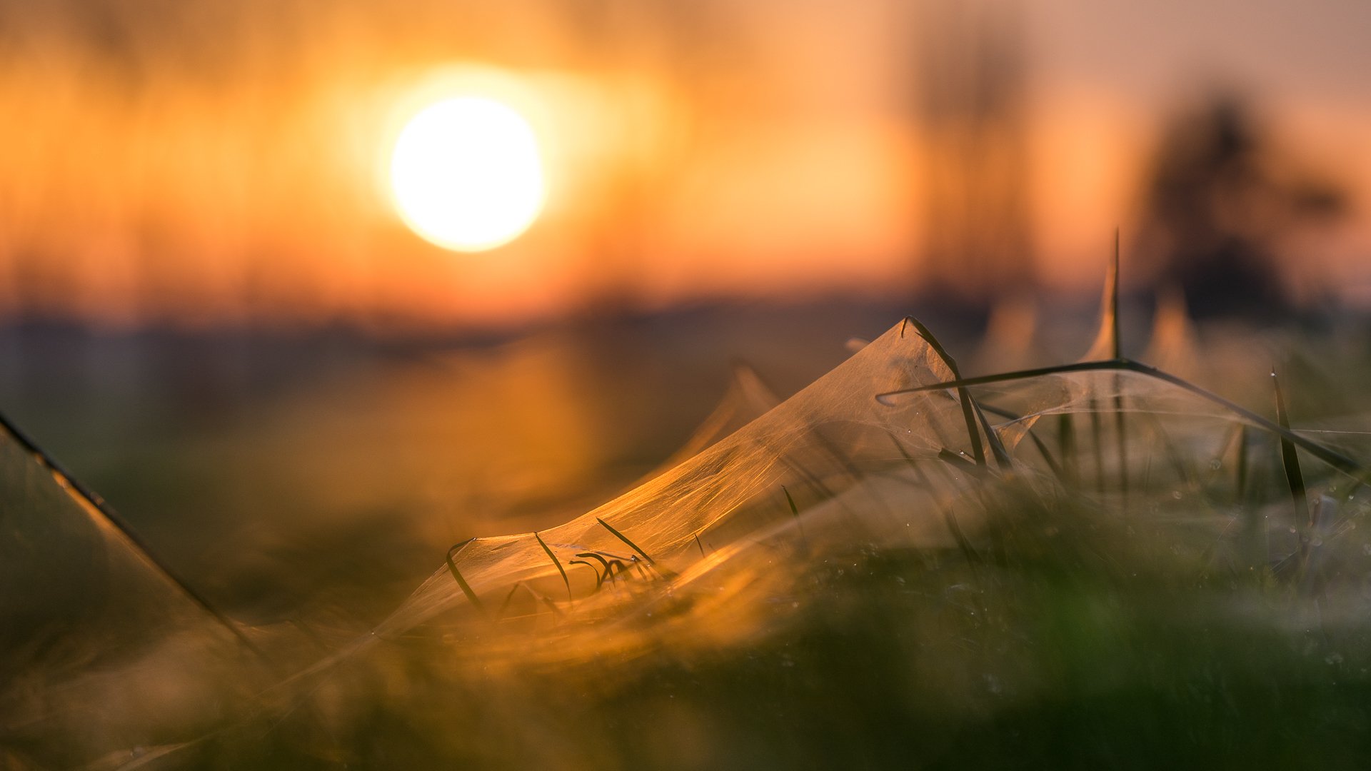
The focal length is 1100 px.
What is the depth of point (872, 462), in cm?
25.2
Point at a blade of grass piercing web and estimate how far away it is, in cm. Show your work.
Pixel: (1292, 461)
Endpoints: (1271, 368), (1304, 525)
Apparent size = sqrt((1304 - 1271)**2 + (525 - 368)**2) = 160 px
True size ~ 3.5 cm
Depth = focal length * true size / apparent size = 1100 * 3.5 / 160 = 24.1 cm
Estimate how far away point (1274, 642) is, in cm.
21.2
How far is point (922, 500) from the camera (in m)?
0.235
